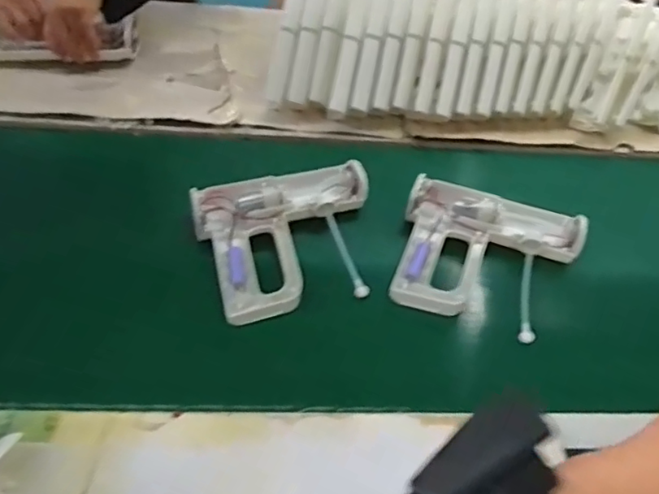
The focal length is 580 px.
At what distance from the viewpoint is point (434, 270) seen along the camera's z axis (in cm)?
67.3

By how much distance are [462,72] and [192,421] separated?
57.7 cm

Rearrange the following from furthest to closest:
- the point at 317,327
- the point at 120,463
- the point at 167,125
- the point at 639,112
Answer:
the point at 639,112
the point at 167,125
the point at 317,327
the point at 120,463

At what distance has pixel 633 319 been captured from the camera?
0.692 meters

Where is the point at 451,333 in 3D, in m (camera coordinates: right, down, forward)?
(0.144, 0.101, 0.676)

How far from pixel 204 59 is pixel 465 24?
45.6 centimetres

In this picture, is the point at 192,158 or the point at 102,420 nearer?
the point at 102,420

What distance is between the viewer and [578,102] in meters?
0.857

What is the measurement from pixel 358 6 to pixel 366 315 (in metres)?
0.419

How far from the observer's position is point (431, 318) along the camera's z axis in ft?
2.193

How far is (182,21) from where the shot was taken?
3.121 feet

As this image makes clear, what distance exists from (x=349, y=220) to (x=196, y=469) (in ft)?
1.196

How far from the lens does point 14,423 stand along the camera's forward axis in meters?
0.543

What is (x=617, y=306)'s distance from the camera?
27.32 inches

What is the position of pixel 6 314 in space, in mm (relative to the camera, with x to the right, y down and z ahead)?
(-579, 121, 1061)

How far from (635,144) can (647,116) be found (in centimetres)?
6.7

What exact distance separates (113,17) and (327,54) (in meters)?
0.328

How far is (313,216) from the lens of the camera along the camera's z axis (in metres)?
0.712

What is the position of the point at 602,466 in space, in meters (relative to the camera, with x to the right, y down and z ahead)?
(0.122, 0.098, 0.255)

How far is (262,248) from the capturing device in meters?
0.679

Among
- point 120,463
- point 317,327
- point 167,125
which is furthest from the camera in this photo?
point 167,125

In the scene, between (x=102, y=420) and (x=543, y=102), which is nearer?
(x=102, y=420)
